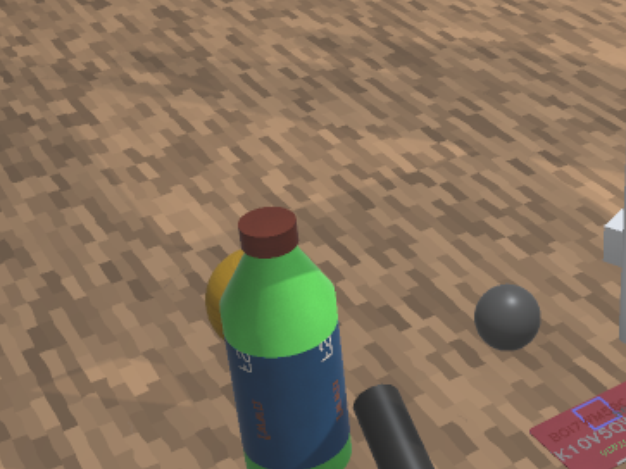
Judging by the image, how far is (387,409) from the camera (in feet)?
1.714

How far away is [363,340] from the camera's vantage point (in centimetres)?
80.1

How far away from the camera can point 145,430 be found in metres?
0.750

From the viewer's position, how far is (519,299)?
75.3 centimetres

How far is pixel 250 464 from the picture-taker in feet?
2.290

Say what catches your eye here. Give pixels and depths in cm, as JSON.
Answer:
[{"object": "ball", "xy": [507, 318], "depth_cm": 74.9}, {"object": "card", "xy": [611, 428], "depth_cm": 70.2}]
